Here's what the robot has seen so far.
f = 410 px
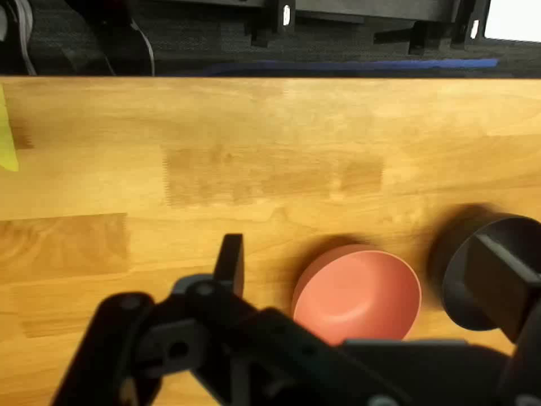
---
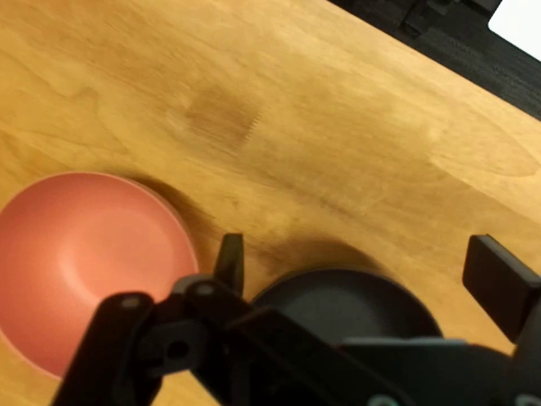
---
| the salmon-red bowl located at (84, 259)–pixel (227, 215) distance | 137 millimeters. |
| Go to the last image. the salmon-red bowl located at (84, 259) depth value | 376 millimeters. |
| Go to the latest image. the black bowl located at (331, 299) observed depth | 366 millimeters. |
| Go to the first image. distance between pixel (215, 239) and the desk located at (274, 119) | 162 millimeters. |
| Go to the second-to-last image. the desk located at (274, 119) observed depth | 480 millimeters. |
